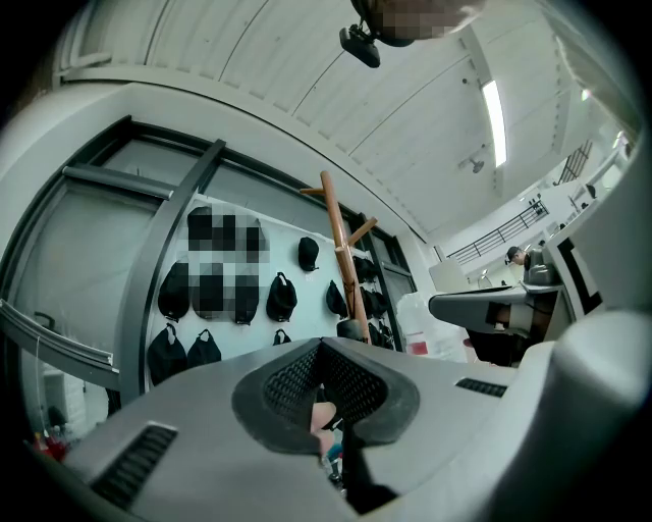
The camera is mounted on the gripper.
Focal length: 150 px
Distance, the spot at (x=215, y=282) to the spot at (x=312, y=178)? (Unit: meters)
1.25
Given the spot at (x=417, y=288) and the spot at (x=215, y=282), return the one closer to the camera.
spot at (x=215, y=282)
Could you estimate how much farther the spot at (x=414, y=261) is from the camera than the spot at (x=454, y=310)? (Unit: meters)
2.06
